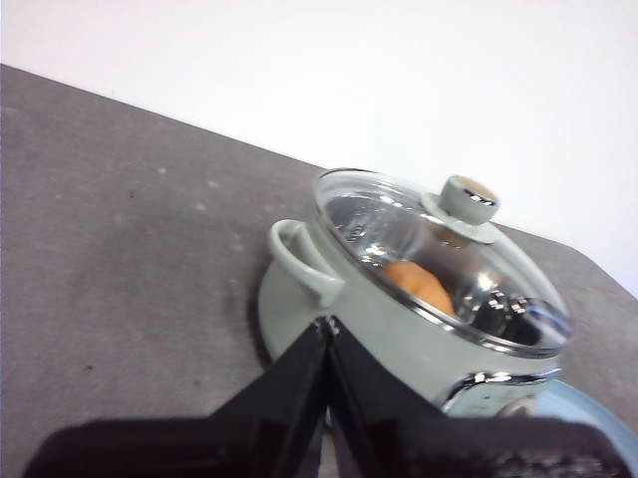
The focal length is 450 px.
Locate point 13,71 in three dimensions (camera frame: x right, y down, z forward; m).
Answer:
(-0.450, -0.243, 0.650)

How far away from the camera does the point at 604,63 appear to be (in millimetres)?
903

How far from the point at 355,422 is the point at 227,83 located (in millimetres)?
752

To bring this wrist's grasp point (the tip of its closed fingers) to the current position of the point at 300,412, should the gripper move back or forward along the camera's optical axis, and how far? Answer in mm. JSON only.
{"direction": "back", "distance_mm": 48}

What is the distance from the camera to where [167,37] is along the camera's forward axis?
0.690m

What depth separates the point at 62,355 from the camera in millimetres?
309

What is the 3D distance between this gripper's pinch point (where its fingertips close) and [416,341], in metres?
0.166

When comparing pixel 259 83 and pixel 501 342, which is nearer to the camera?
pixel 501 342

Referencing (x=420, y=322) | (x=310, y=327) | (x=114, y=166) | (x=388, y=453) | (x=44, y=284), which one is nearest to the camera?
(x=388, y=453)

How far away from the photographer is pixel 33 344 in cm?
30.7

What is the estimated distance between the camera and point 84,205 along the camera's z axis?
45.8 cm

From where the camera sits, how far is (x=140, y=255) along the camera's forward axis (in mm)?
431

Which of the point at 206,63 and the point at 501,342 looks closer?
the point at 501,342

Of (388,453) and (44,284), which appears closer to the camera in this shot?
(388,453)

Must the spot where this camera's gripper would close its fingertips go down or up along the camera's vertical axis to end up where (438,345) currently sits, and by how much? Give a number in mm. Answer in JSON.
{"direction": "down", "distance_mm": 39}

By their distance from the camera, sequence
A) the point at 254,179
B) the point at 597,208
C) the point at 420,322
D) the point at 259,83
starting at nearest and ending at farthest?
the point at 420,322 → the point at 254,179 → the point at 259,83 → the point at 597,208

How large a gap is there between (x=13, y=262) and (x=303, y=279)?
0.786ft

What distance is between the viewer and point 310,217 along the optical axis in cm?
34.1

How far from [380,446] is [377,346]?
0.235 m

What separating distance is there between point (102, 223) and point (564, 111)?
909 mm

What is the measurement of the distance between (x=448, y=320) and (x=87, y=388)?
0.236 metres

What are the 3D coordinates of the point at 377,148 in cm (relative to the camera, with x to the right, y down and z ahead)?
(10.1, -18.0, 89.8)

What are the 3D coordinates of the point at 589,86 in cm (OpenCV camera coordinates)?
(53.6, -31.3, 92.6)

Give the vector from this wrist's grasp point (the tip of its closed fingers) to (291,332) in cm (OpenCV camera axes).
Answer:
(-2.6, 4.2, 20.5)

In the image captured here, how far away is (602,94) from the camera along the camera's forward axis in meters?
0.943

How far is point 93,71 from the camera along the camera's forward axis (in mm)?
688

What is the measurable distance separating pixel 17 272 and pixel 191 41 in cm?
48.4
